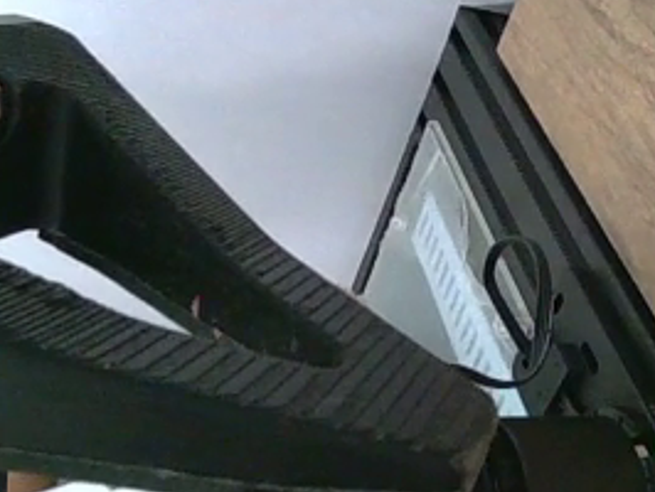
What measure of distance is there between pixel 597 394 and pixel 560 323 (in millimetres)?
43

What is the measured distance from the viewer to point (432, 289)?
556 mm

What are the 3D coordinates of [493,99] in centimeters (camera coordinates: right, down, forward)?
(8.8, -7.7, 50.4)

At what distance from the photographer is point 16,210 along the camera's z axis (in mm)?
114

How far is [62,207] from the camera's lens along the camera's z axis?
117 millimetres

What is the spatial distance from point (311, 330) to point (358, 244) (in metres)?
0.579

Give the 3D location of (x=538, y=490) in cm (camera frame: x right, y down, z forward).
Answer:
(7.0, 8.2, 31.2)

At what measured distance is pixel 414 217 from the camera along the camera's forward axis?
0.588m

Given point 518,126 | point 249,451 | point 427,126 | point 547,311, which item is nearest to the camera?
point 249,451

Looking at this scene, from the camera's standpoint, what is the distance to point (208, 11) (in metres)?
0.534

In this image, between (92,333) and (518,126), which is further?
(518,126)

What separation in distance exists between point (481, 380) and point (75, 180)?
1.212 feet

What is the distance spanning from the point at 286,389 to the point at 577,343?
1.097 ft

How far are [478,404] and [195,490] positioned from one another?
0.086 ft

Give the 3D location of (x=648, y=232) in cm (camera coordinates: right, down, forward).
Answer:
(12.6, -0.6, 36.4)

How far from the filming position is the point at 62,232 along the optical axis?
0.118m

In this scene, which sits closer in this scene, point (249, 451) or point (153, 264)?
point (249, 451)

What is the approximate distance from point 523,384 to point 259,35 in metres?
0.248

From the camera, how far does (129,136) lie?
11.2 centimetres

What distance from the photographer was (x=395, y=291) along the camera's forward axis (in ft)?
2.005

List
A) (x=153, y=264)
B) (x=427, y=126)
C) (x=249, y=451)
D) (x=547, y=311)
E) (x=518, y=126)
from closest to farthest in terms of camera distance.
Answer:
(x=249, y=451), (x=153, y=264), (x=547, y=311), (x=518, y=126), (x=427, y=126)

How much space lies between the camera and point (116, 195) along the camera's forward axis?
0.111 m
